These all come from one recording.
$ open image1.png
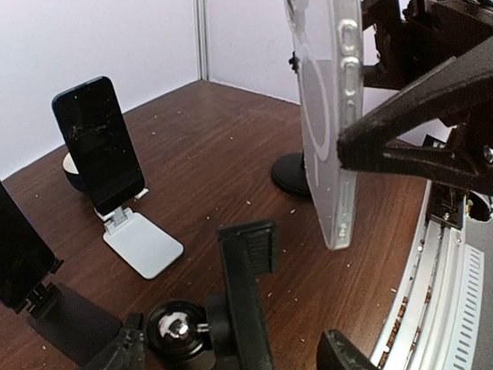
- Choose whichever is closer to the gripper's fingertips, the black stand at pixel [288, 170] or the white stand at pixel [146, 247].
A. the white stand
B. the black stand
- A
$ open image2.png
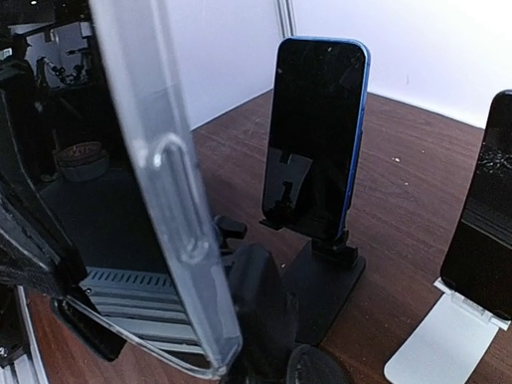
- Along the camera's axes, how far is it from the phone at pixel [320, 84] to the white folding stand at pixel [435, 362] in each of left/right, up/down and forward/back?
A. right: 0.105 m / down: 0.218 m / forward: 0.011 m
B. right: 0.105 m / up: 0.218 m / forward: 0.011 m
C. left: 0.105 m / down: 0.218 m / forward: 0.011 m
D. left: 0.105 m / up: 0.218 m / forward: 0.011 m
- A
